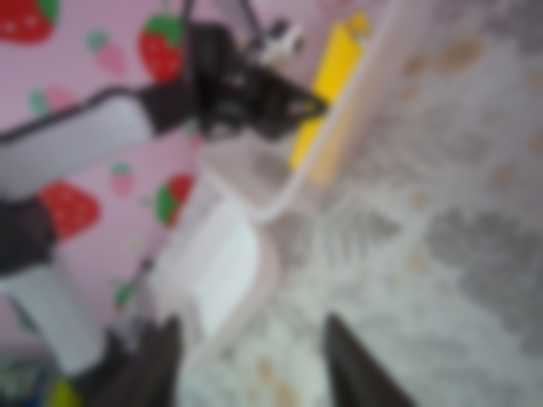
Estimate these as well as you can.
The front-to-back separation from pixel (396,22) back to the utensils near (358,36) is 0.06 meters.
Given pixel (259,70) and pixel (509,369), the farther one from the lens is pixel (259,70).
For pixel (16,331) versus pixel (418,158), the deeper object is pixel (16,331).
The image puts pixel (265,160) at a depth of 0.43 meters.
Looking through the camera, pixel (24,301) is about 0.26 meters away.
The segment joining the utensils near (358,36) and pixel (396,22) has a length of 0.07 meters.
